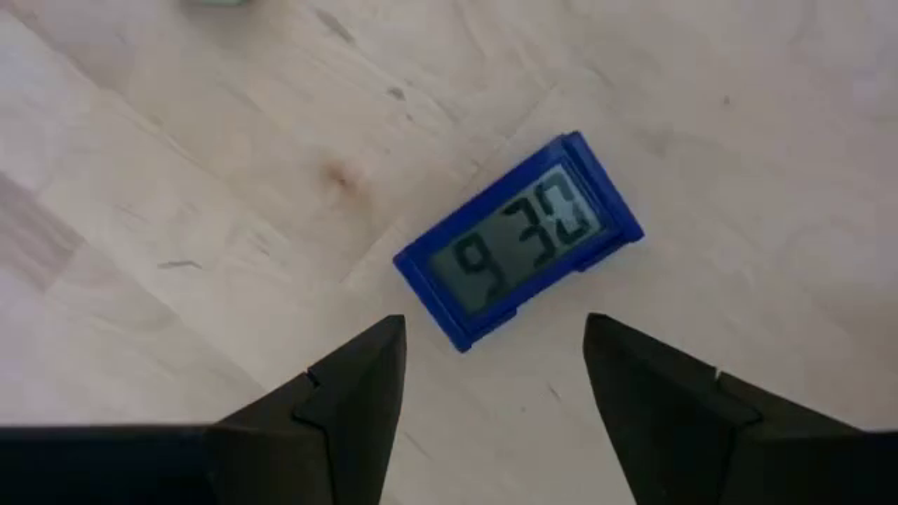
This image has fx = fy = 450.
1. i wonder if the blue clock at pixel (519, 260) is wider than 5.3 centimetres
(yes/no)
No
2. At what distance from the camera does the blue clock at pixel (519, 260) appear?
It's about 14.1 centimetres away.
